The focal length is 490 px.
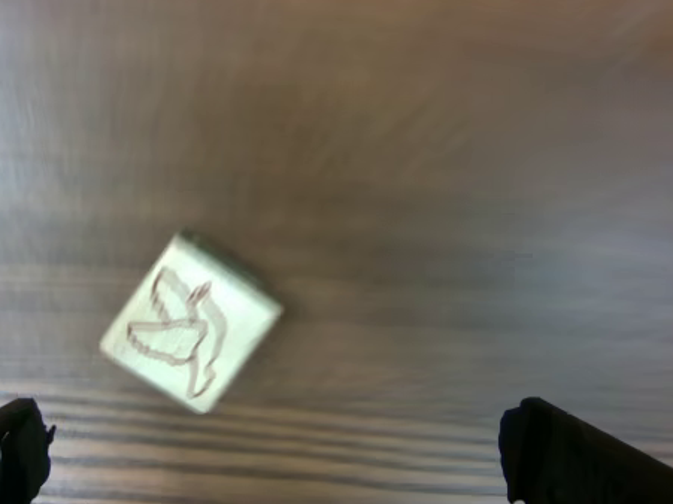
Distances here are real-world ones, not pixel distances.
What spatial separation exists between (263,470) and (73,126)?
0.353 feet

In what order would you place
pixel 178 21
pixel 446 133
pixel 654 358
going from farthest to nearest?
pixel 654 358, pixel 446 133, pixel 178 21

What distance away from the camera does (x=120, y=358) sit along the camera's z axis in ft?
0.32

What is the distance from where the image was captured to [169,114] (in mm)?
120

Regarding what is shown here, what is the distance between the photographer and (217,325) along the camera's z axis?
10.0 cm

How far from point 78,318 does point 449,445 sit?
11.4cm

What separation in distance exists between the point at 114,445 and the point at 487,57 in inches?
5.86

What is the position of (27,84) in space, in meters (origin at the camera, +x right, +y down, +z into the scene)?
(-0.076, -0.042, 0.111)

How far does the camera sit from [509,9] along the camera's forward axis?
0.14m

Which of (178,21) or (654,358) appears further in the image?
(654,358)

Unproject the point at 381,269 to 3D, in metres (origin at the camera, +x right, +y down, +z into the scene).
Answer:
(0.012, 0.005, 0.139)

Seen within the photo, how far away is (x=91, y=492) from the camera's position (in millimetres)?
127

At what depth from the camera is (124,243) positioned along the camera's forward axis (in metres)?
0.12

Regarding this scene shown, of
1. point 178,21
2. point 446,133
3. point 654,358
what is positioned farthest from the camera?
point 654,358

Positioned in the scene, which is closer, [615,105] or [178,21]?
[178,21]

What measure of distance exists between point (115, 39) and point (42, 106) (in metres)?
0.03

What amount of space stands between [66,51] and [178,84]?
28mm

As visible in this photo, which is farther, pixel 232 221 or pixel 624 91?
pixel 624 91

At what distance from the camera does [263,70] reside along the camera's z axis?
12.5 centimetres

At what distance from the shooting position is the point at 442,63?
0.14 metres

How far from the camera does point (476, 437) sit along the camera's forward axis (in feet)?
0.50

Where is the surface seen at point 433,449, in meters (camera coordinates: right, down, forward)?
(0.029, 0.060, 0.150)

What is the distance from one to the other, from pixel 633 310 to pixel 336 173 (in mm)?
104
